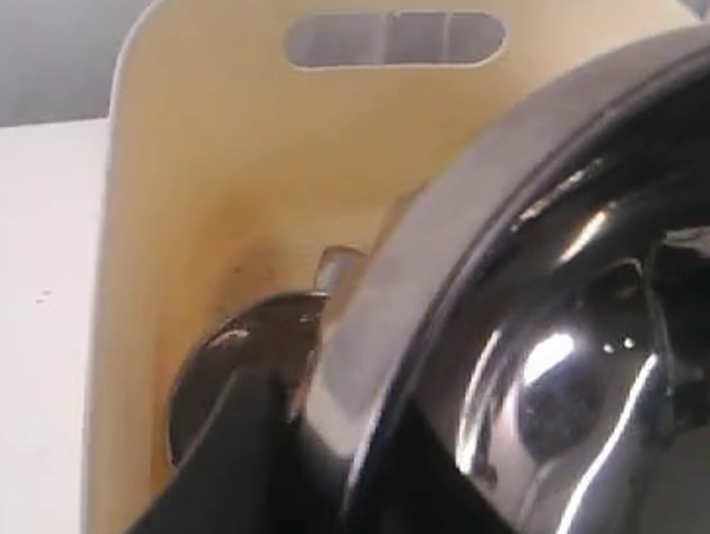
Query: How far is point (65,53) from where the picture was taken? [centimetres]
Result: 48.7 centimeters.
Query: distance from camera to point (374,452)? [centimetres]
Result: 8.6 centimeters.
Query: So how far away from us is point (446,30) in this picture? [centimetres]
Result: 50.5 centimeters.
